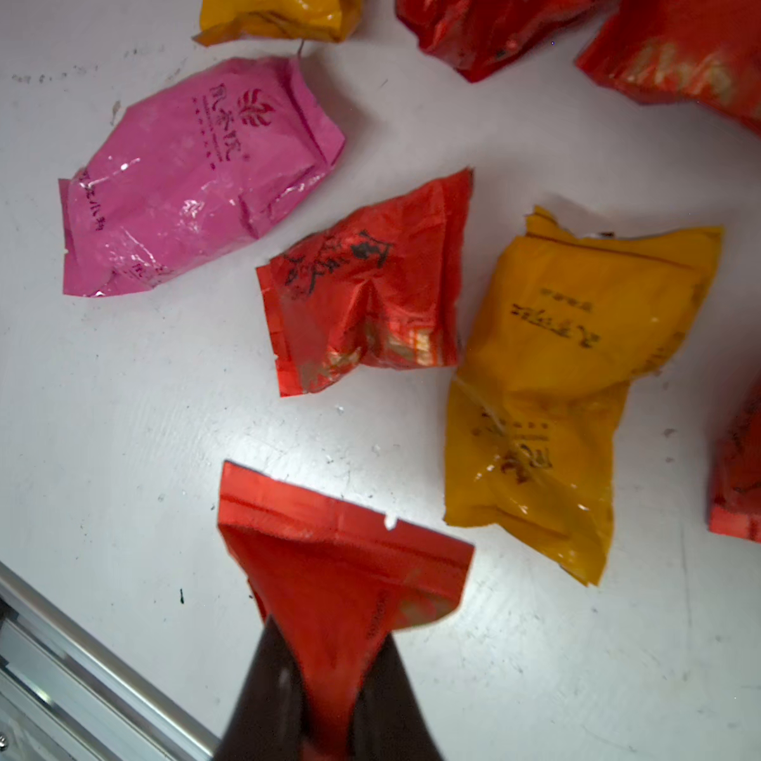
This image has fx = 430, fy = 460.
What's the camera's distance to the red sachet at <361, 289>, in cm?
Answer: 13.8 cm
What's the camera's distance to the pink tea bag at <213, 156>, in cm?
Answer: 16.1 cm
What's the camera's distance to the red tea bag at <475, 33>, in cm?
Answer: 14.4 cm
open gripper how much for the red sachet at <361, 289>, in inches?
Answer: 2.0 in
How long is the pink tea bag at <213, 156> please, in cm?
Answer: 11.9 cm
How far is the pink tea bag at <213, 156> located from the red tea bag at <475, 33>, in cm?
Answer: 10.0 cm
